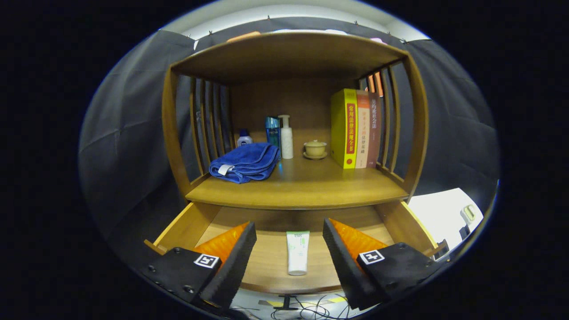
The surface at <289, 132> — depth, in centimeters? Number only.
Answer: 62.3
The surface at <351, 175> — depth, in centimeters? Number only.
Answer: 43.8
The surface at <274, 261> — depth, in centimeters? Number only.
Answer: 27.3
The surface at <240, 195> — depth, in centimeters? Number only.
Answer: 35.0
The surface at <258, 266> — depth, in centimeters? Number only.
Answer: 25.7
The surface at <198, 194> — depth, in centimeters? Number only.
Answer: 34.4
